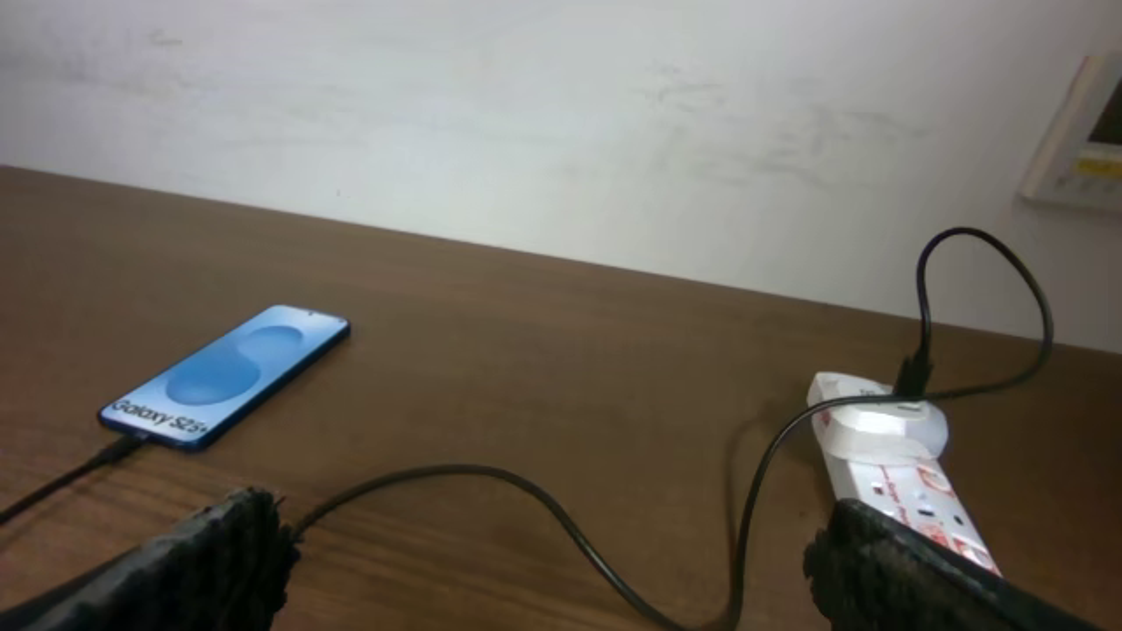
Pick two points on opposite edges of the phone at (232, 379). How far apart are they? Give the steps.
Real size ≈ 15.6 cm
Edge pixels: (140, 435), (335, 317)
Size in the image = √((335 − 140)² + (435 − 317)²) = 228 px
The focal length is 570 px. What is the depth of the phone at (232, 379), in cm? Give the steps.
Depth = focal length × real size / size in the image = 570 × 15.6 / 228 = 39.0 cm
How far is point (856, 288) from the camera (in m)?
0.594
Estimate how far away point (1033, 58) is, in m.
0.473
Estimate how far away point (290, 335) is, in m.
0.431
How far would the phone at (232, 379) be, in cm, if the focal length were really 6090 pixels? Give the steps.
Depth = focal length × real size / size in the image = 6090 × 15.6 / 228 = 416.7 cm
